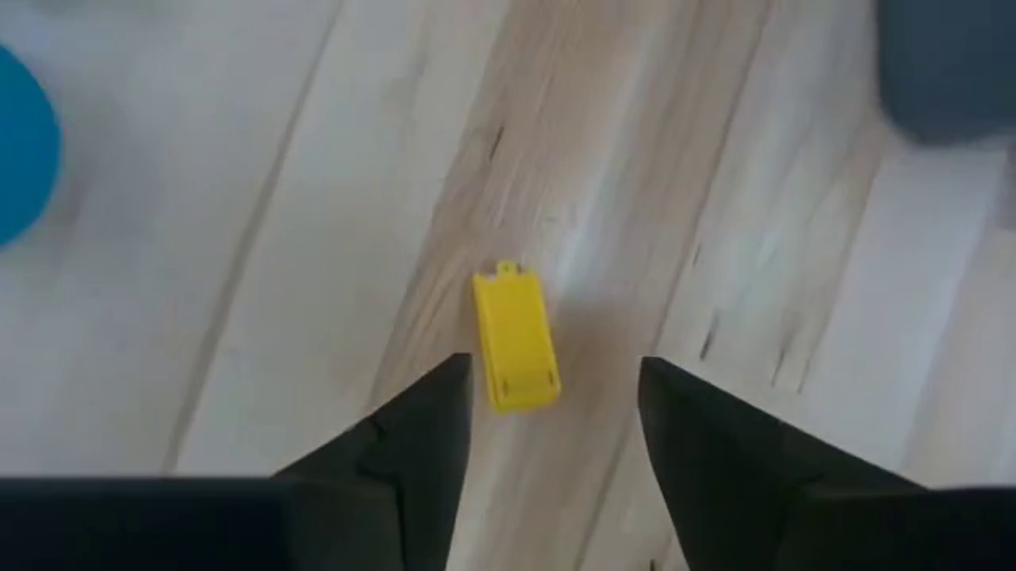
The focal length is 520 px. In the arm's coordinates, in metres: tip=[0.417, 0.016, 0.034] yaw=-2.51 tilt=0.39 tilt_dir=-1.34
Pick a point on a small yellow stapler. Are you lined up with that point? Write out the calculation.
Small yellow stapler: pixel (515, 337)
Spot straight below the gripper: (534, 360)
Offset right in the image ≈ -0.004 m
Offset up in the image ≈ 0.006 m
Image right, in the arm's axes = (cos(yaw), sin(yaw)) = (cos(-2.51), sin(-2.51)) = (-0.807, -0.590)
Image up, in the arm's axes = (-sin(yaw), cos(yaw)) = (0.590, -0.807)
Move = offset right * image right + offset up * image up = -0.004 * (-0.807, -0.590) + 0.006 * (0.590, -0.807) = (0.007, -0.002) m
Goal = tip + move = (0.417, 0.016) + (0.007, -0.002) = (0.424, 0.014) m
Distance to move = sqrt(0.007^2 + (-0.002)^2) = 0.007 m
Lined up (within 0.02 m)? 0.007 < 0.02, so yes
